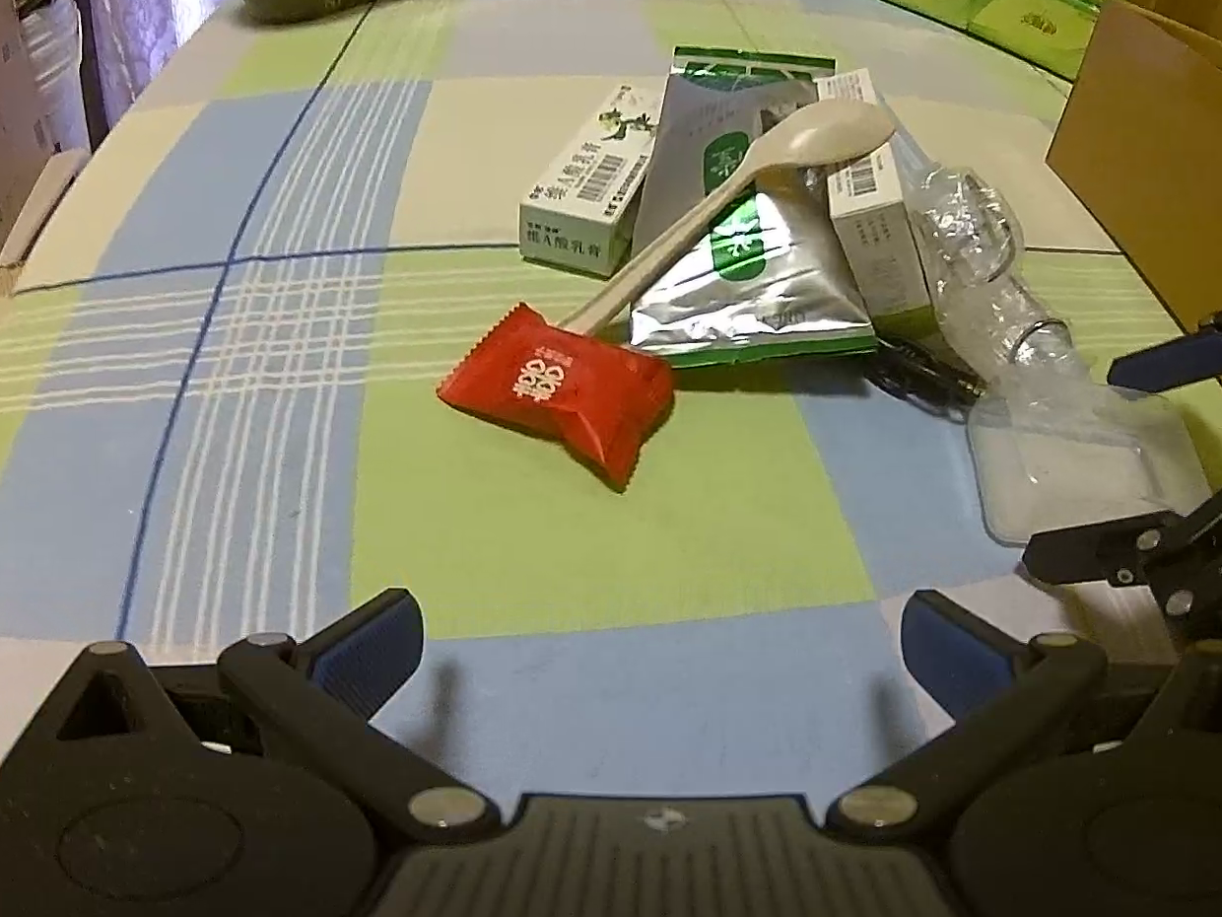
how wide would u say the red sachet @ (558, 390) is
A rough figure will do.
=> Approximately 0.04 m.
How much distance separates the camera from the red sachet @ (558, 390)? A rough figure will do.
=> Approximately 0.22 m.
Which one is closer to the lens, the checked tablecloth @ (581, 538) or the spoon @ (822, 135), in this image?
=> The checked tablecloth.
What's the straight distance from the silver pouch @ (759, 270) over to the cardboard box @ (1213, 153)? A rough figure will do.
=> Approximately 0.26 m.
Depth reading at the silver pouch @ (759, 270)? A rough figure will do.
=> Approximately 0.25 m.
